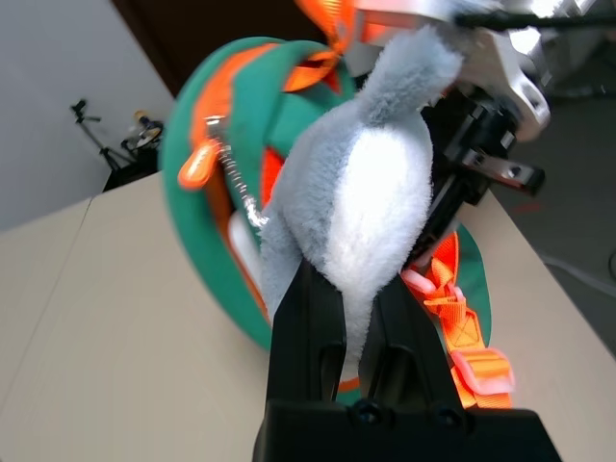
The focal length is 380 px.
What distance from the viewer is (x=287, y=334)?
3.36 inches

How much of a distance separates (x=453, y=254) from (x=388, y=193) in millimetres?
195

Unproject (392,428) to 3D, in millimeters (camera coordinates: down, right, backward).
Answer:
(31, 13, -60)

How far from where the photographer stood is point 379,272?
10.0 centimetres

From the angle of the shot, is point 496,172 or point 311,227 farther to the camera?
point 496,172

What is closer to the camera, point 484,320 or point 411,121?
point 411,121

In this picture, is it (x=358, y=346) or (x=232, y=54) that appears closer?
(x=358, y=346)

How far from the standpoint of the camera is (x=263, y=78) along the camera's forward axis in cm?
20.0

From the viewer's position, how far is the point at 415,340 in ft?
0.28

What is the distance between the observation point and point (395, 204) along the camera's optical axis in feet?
0.33

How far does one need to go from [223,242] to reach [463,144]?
0.500ft

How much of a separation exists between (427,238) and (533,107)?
10.1cm

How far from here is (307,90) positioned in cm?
20.9

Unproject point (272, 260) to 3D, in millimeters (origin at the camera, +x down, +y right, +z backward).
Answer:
(9, -11, -121)

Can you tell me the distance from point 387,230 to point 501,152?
0.590 ft

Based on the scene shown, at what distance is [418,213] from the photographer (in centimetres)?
10.1

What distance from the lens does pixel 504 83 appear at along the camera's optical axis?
221 millimetres

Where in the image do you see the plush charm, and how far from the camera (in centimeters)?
(375, 184), 10.0 centimeters
